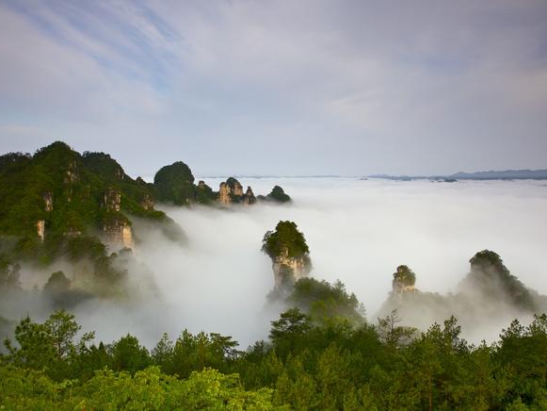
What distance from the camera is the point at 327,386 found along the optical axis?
21.2 meters

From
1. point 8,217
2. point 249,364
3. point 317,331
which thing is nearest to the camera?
point 249,364

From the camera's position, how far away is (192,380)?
54.0ft

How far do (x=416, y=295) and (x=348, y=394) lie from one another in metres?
65.5

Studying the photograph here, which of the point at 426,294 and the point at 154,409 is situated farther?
the point at 426,294

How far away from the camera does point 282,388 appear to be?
64.0ft

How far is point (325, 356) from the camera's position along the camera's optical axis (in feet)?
76.6

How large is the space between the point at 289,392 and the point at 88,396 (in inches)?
460

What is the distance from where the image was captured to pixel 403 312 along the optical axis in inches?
2968

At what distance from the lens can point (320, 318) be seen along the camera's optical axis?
61295mm

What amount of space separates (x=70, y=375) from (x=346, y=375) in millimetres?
21985

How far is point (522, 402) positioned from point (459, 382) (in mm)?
3249

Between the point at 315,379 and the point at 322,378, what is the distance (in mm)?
2828

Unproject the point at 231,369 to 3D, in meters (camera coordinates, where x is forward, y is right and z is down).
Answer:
(28.44, -3.75, 14.37)

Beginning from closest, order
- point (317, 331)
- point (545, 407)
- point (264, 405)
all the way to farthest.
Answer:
point (264, 405), point (545, 407), point (317, 331)

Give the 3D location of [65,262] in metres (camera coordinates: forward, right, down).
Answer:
(71.12, -46.65, 12.80)

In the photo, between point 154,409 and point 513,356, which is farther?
point 513,356

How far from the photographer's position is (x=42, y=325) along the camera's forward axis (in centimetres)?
3269

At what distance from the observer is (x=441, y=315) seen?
7743cm

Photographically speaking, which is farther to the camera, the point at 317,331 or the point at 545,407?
the point at 317,331

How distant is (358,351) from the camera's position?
3283 centimetres

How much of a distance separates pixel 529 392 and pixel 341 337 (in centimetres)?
2156

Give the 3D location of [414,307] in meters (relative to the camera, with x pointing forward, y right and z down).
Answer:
(75.55, 32.18, 23.39)
